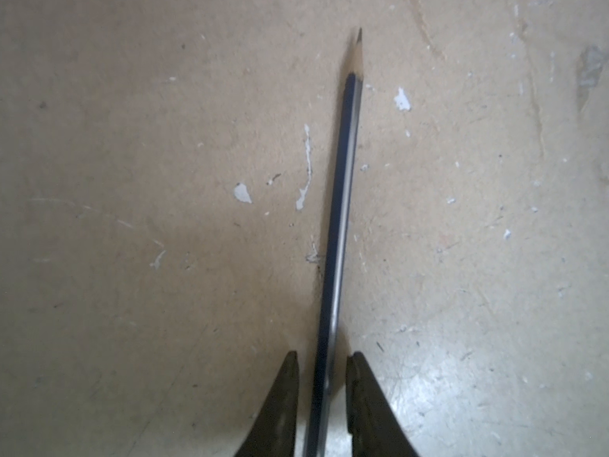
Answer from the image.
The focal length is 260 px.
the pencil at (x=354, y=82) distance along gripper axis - 50 mm.
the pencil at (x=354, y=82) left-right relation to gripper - Right.
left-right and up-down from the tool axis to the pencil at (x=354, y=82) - 11 mm to the right and 87 mm up.
